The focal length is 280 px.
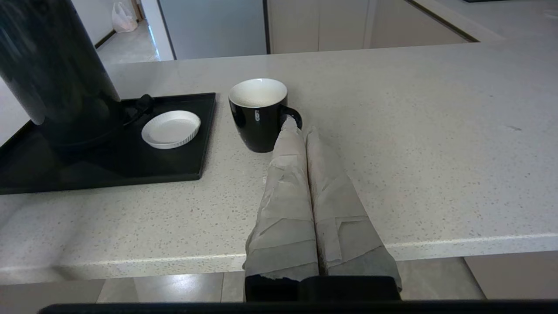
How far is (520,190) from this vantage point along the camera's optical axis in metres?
0.354

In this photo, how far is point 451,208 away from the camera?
0.338 meters

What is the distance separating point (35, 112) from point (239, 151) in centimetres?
30.4

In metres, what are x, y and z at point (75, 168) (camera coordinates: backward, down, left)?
(-0.403, 0.015, 0.297)

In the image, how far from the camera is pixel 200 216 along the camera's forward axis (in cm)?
34.0

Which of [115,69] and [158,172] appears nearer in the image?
[158,172]

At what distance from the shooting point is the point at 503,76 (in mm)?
560

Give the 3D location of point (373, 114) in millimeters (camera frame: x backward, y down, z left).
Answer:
(-483, -77, -159)

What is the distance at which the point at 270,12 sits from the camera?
158.6cm

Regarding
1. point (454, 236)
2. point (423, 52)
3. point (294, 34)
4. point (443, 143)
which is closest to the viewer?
point (454, 236)

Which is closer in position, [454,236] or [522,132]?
[454,236]

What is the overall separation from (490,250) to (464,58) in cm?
48.1

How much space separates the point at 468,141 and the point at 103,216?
518mm

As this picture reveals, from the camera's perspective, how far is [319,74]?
594 mm

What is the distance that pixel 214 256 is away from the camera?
0.987 ft

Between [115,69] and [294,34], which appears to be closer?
[115,69]

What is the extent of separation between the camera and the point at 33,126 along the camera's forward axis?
1.582 feet

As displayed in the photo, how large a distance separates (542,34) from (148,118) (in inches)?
37.73

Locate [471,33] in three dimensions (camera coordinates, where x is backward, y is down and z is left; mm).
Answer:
(-846, -379, -578)

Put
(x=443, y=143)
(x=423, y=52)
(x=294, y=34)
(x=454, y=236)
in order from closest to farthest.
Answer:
(x=454, y=236)
(x=443, y=143)
(x=423, y=52)
(x=294, y=34)

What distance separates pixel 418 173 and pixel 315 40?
1.517 meters

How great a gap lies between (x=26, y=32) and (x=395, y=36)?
1.421m

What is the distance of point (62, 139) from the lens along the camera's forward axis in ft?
1.424
